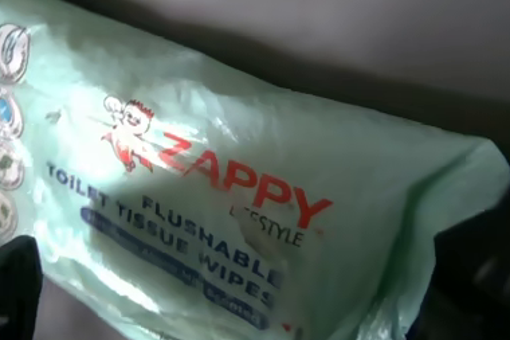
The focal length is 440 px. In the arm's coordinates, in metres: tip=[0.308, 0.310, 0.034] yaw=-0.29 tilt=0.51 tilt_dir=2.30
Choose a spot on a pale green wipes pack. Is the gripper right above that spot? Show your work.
Pale green wipes pack: at (234, 203)
Going straight down, the gripper lands at: (205, 262)
Offset right in the image ≈ 0.008 m
Offset up in the image ≈ 0.017 m
Image right, in the arm's axes = (cos(yaw), sin(yaw)) = (cos(-0.29), sin(-0.29)) = (0.958, -0.286)
Image up, in the arm's axes = (-sin(yaw), cos(yaw)) = (0.286, 0.958)
Move = offset right * image right + offset up * image up = 0.008 * (0.958, -0.286) + 0.017 * (0.286, 0.958) = (0.013, 0.014) m
New position = tip + move = (0.308, 0.310) + (0.013, 0.014) = (0.321, 0.324) m
Length of the move = sqrt(0.013^2 + 0.014^2) = 0.019 m
Lined up (within 0.02 m)? 0.019 < 0.02, so yes
